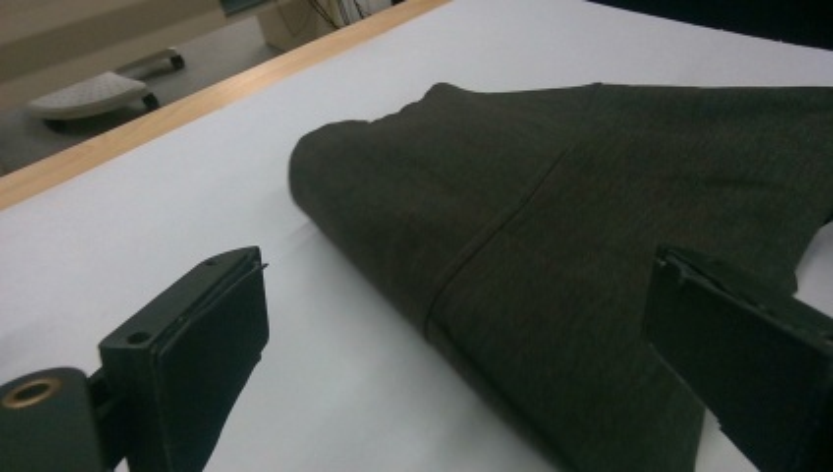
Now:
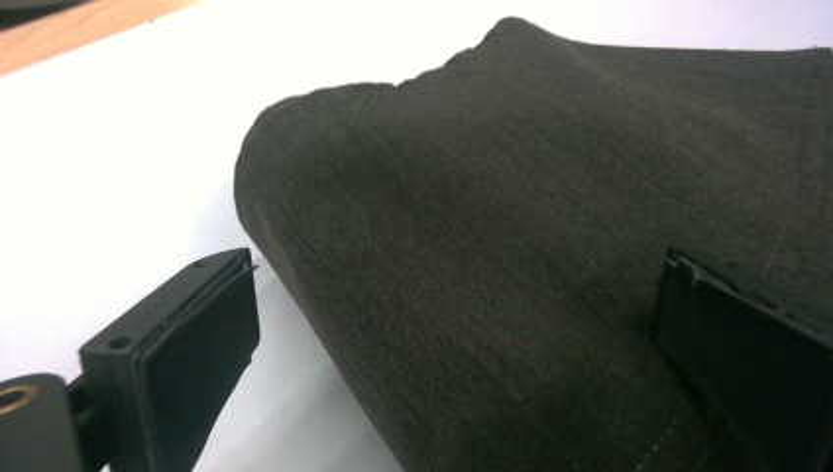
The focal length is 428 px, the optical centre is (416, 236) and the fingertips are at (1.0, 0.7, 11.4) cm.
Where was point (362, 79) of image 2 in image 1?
[350, 118]
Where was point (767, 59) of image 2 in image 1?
[570, 91]
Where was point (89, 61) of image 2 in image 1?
[186, 133]
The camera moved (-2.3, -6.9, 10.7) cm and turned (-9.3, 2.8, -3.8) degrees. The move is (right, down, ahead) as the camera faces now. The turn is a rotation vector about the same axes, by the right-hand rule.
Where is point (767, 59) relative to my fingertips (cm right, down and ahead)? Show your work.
In image 1: (570, 91)
Lens distortion: small
Corrected for the turn = (570, 91) rotated by (9.3, -2.8, 3.8) degrees = (569, 23)
Shift in x = 569 - 767 = -198 px
Pixels from centre = 569 - 416 = 153 px
Depth = (focal length * move right - pixels from centre * move ahead) / shift = (428 * (-2.3) - 153 * 10.7) / (-198) = (-984.4 - 1637.1) / (-198) = -2621.5 / (-198) = 13.2 cm
Right of the camera = (x - centre x) * depth / focal length = (767 - 416) * 13.2 / 428 = 10.8 cm
Down from the camera = (y - centre y) * depth / focal length = (59 - 236) * 13.2 / 428 = -5.5 cm
Offset = (right, down, depth) - fingertips = (10.8, -5.5, 13.2) - (1.0, 0.7, 11.4) = (9.8, -6.2, 1.8) cm
If I closed now, would that point be between the fingertips? no
